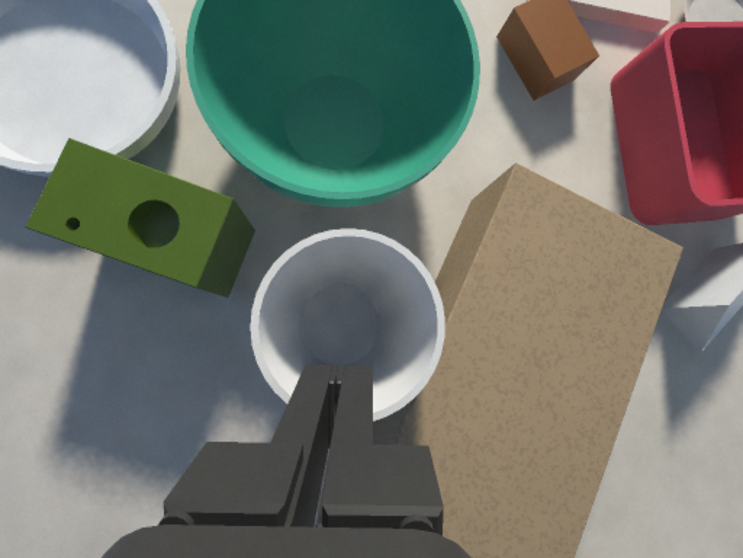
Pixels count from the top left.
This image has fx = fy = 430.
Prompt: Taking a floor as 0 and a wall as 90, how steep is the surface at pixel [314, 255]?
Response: 83 deg

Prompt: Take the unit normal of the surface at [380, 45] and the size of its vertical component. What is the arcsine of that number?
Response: 41 deg

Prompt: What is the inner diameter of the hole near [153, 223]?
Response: 2 centimetres

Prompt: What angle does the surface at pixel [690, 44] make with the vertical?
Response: 0 deg

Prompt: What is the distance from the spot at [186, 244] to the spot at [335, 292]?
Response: 9 centimetres

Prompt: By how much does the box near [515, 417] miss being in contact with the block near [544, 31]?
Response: 8 centimetres

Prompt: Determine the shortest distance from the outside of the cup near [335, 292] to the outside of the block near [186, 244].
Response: 3 centimetres

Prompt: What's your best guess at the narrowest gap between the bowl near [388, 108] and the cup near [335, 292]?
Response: 2 centimetres

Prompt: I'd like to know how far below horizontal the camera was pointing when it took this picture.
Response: 81 deg

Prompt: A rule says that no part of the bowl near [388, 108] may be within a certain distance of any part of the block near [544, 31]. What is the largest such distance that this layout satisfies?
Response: 7 centimetres

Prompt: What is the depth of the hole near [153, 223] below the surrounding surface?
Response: 1 centimetre

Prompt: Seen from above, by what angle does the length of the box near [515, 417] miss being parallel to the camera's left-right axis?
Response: 65 deg

